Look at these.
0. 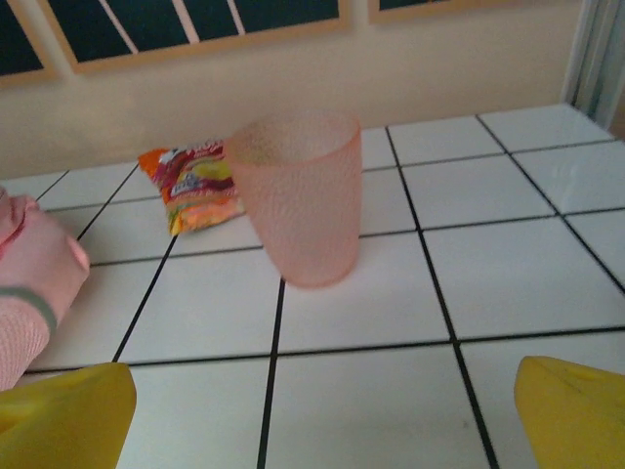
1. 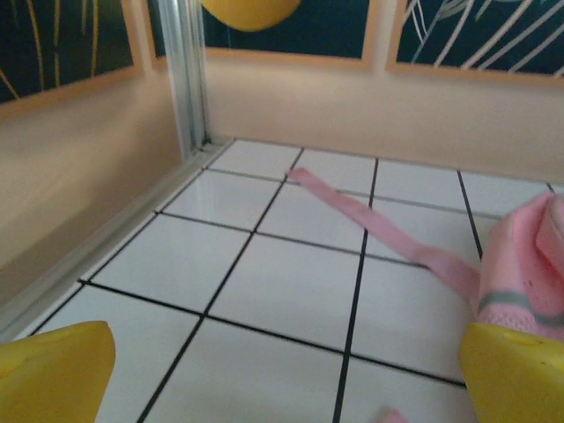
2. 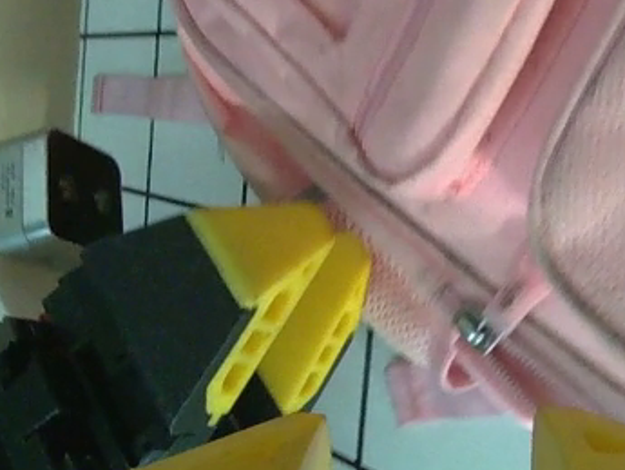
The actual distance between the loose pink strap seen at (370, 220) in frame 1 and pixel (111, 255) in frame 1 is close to 237 mm.
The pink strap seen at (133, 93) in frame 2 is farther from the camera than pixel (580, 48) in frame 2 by 328 mm.
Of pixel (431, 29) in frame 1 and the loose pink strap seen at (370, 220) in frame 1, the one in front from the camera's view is the loose pink strap seen at (370, 220) in frame 1.
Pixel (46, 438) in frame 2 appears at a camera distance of 204 mm.
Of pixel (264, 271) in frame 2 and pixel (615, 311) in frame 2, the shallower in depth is pixel (615, 311) in frame 2.
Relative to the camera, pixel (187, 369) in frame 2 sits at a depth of 198 mm.
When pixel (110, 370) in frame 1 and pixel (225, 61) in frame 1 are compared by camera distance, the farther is pixel (225, 61) in frame 1.
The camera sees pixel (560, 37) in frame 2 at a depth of 154 mm.
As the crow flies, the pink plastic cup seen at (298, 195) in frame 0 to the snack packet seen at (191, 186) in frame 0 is 162 mm.
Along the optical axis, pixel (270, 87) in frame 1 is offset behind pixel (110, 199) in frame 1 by 110 mm.
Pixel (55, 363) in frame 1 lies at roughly 71 mm from the camera.
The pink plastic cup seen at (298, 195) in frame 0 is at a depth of 198 mm.
